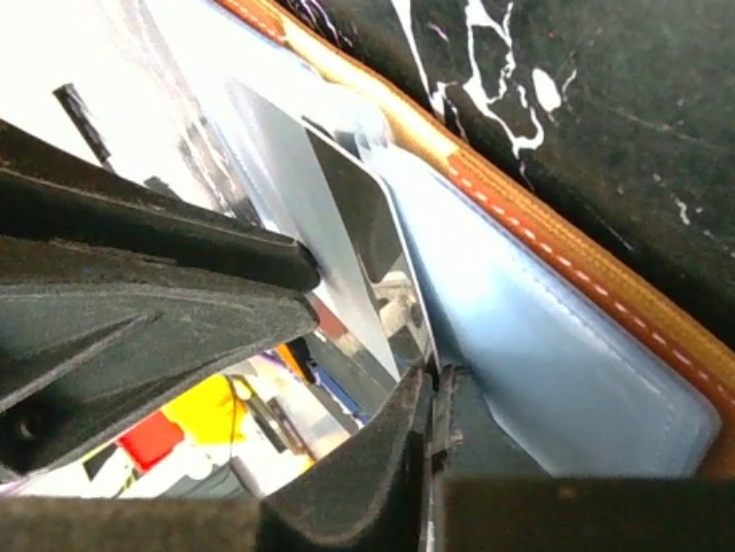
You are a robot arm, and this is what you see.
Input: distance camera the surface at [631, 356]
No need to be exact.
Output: 0.08 m
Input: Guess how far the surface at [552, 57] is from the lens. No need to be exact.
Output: 0.07 m
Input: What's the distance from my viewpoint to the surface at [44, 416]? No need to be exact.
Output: 0.18 m
